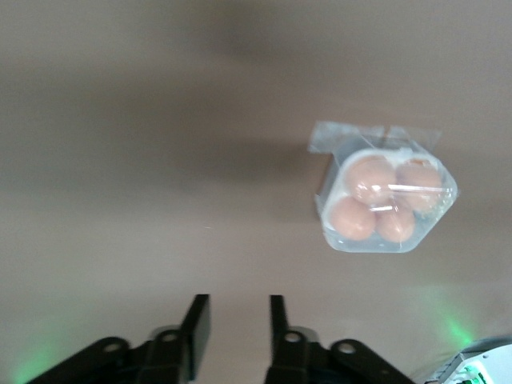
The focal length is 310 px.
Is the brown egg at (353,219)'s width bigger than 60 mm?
No.

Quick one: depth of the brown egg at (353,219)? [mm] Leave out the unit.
289

